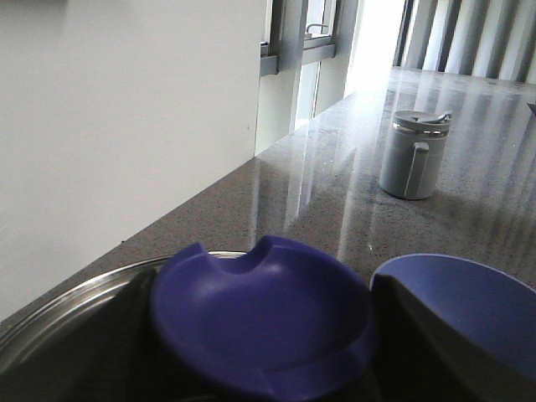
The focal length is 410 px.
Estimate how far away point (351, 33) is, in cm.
220.6
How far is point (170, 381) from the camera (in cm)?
8.8
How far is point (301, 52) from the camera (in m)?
1.560
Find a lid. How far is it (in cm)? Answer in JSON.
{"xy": [415, 121], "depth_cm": 64.9}
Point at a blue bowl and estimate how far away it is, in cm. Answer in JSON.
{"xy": [274, 322], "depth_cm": 10.1}
